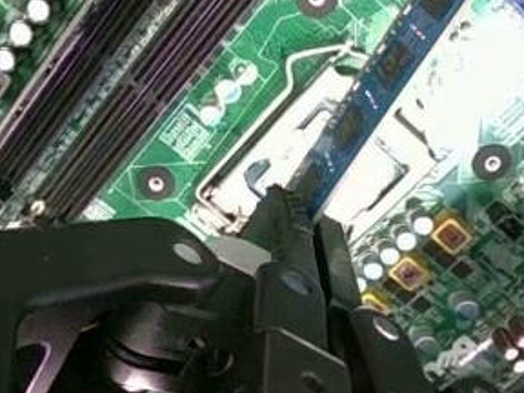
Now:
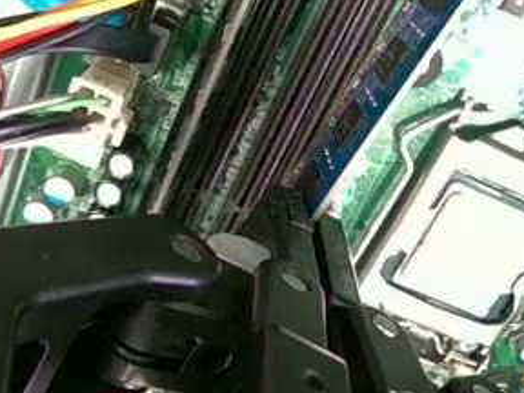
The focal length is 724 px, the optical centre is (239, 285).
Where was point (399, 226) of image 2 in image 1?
[268, 137]
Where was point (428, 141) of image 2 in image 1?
[310, 67]
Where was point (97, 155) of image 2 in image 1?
out of view
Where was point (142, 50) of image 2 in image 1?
out of view
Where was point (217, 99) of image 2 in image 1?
out of view
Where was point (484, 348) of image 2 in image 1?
hidden
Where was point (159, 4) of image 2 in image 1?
out of view
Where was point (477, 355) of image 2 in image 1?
hidden
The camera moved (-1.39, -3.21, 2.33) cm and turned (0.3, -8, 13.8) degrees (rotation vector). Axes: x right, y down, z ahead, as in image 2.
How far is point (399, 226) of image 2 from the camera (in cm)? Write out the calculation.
Same point in image 1: (268, 137)
Lens distortion: small
With the camera's turn undone = (268, 137) rotated by (-0.3, 8, -13.8) degrees = (333, 124)
Parallax in y = 124 - 226 = -102 px
Pixels from centre = 124 - 285 = -161 px
Depth = (focal length × move down - pixels from centre × move ahead) / parallax = (724 × (-3.21) - (-161) × 2.33) / (-102) = (-2324.04 - (-375.13)) / (-102) = -1948.91 / (-102) = 19.1 cm
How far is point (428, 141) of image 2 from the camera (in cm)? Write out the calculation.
Same point in image 1: (310, 67)
Lens distortion: small
With the camera's turn undone = (310, 67) rotated by (-0.3, 8, -13.8) degrees = (358, 44)
Parallax in y = 44 - 141 = -97 px
Pixels from centre = 44 - 285 = -241 px
Depth = (focal length × move down - pixels from centre × move ahead) / parallax = (724 × (-3.21) - (-241) × 2.33) / (-97) = (-2324.04 - (-561.53)) / (-97) = -1762.51 / (-97) = 18.2 cm
